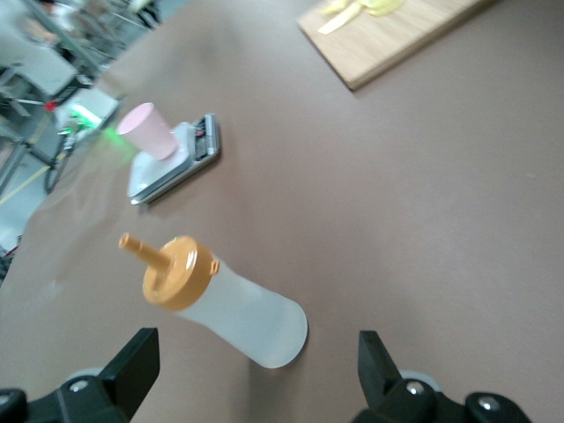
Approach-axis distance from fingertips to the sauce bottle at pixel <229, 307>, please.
93 mm ahead.
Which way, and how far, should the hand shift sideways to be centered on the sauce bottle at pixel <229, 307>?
That's 30 mm left.
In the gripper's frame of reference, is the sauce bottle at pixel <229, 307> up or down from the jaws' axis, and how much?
Shift 23 mm down.
